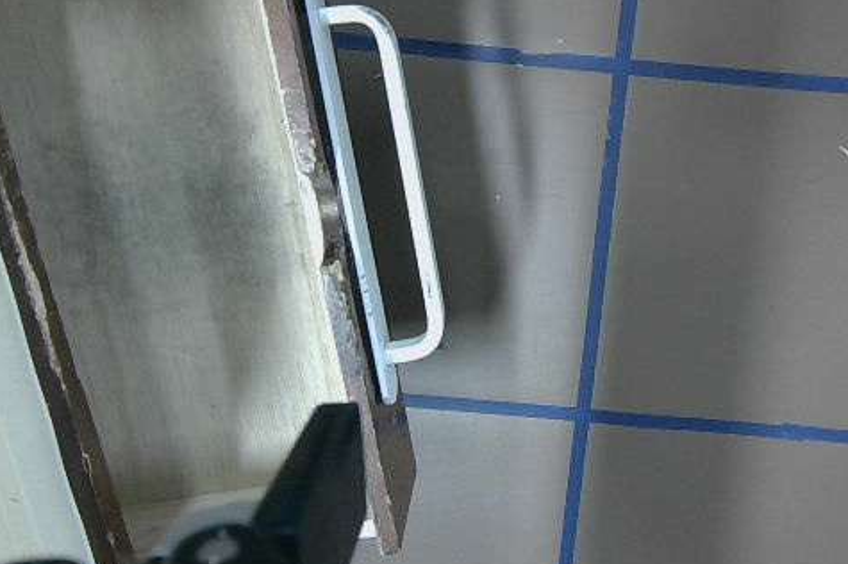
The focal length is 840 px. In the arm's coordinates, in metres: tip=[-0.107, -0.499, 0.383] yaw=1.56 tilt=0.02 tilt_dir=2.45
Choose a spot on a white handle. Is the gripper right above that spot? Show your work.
White handle: pixel (320, 18)
Where the gripper would land: (574, 166)
Gap right in the picture ≈ -0.111 m
Gap up in the picture ≈ 0.087 m
Picture right, in the arm's axes = (cos(yaw), sin(yaw)) = (cos(1.56), sin(1.56)) = (0.011, 1.000)
Picture up, in the arm's axes = (-sin(yaw), cos(yaw)) = (-1.000, 0.011)
Move = gap right · picture right + gap up · picture up = -0.111 · (0.011, 1.000) + 0.087 · (-1.000, 0.011) = (-0.088, -0.110) m
Goal = tip + move = (-0.107, -0.499) + (-0.088, -0.110) = (-0.195, -0.609) m
Length of the move = √((-0.088)² + (-0.110)²) = 0.141 m
Lined up (within 0.02 m)? 0.141 ≥ 0.02, so no
